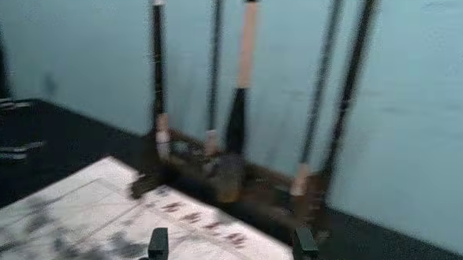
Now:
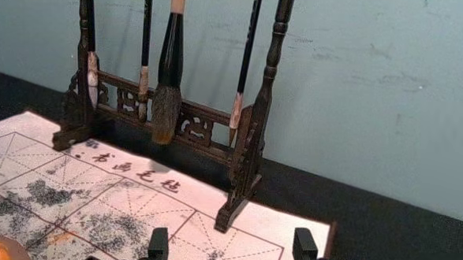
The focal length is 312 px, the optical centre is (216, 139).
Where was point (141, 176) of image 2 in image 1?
[208, 228]
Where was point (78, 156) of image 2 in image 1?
[151, 205]
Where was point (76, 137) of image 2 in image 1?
[150, 186]
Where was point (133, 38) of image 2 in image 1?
[199, 88]
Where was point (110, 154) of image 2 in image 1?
[179, 203]
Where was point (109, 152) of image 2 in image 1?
[178, 201]
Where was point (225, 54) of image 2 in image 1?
[288, 105]
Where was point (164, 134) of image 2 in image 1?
[230, 194]
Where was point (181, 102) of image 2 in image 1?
[245, 165]
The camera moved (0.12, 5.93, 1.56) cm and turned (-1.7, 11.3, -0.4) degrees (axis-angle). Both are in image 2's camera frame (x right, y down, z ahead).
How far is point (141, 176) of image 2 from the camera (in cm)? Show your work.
Same point in image 1: (208, 228)
Lens distortion: small
Corrected for the turn = (208, 228) rotated by (1.7, -11.3, 0.4) degrees = (145, 220)
Shift in y = 220 − 176 = 44 px
Pixels from centre = 220 − 139 = 81 px
Depth = (focal length × move down − pixels from centre × move ahead) / shift = (312 × 5.93 − 81 × 1.56) / 44 = (1850.16 − 126.36) / 44 = 1723.8 / 44 = 39.2 cm
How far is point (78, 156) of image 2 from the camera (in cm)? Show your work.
Same point in image 1: (151, 205)
Lens distortion: small
Corrected for the turn = (151, 205) rotated by (1.7, -11.3, 0.4) degrees = (83, 199)
Shift in y = 199 − 156 = 43 px
Pixels from centre = 199 − 139 = 60 px
Depth = (focal length × move down − pixels from centre × move ahead) / shift = (312 × 5.93 − 60 × 1.56) / 43 = (1850.16 − 93.6) / 43 = 1756.56 / 43 = 40.9 cm
